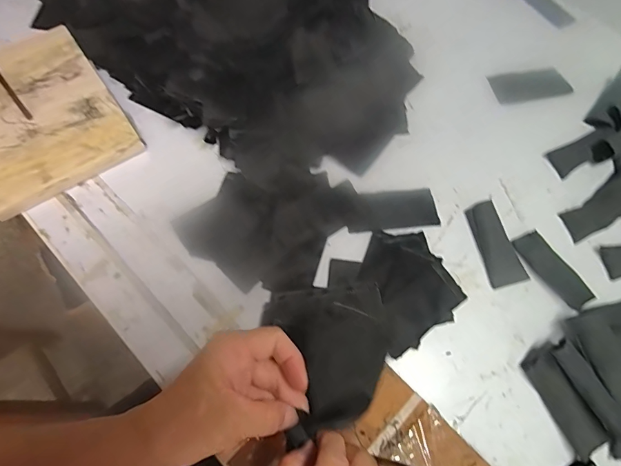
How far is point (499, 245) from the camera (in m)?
0.471
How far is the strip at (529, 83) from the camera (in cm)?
60.1
